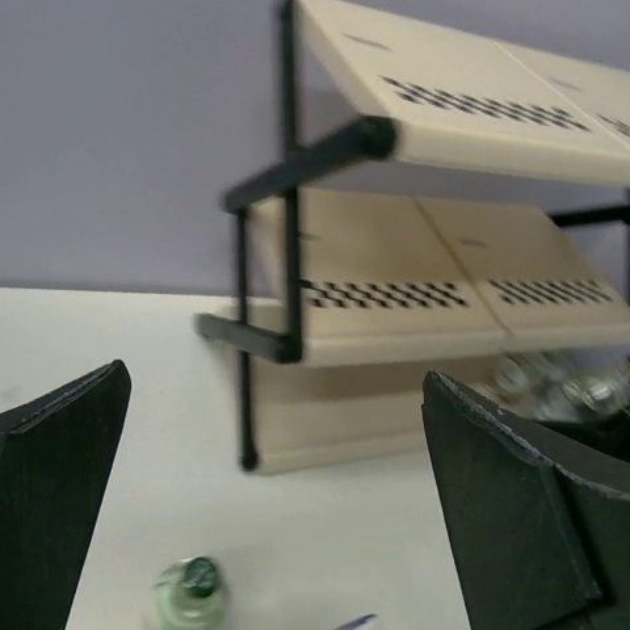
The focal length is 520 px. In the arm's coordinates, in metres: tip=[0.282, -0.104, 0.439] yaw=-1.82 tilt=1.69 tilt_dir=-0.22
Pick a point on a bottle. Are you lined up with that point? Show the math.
Bottle: pixel (189, 600)
Where the gripper would land if it went straight down: below the image
Gap right in the image ≈ 0.011 m
Gap up in the image ≈ 0.023 m
Image right, in the arm's axes = (cos(yaw), sin(yaw)) = (cos(-1.82), sin(-1.82)) = (-0.247, -0.969)
Image up, in the arm's axes = (-sin(yaw), cos(yaw)) = (0.969, -0.247)
Move = gap right · image right + gap up · image up = 0.011 · (-0.247, -0.969) + 0.023 · (0.969, -0.247) = (0.020, -0.016) m
Goal = tip + move = (0.282, -0.104) + (0.020, -0.016) = (0.302, -0.120) m
Length of the move = √(0.020² + (-0.016)²) = 0.026 m
Lined up (within 0.02 m)? 0.026 ≥ 0.02, so no
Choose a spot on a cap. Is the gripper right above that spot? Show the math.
Cap: pixel (201, 576)
Where the gripper would land if it went straight down: below the image
Gap right in the image ≈ 0.016 m
Gap up in the image ≈ 0.036 m
Image right, in the arm's axes = (cos(yaw), sin(yaw)) = (cos(-1.82), sin(-1.82)) = (-0.247, -0.969)
Image up, in the arm's axes = (-sin(yaw), cos(yaw)) = (0.969, -0.247)
Move = gap right · image right + gap up · image up = 0.016 · (-0.247, -0.969) + 0.036 · (0.969, -0.247) = (0.031, -0.024) m
Goal = tip + move = (0.282, -0.104) + (0.031, -0.024) = (0.313, -0.128) m
Length of the move = √(0.031² + (-0.024)²) = 0.039 m
Lined up (within 0.02 m)? 0.039 ≥ 0.02, so no
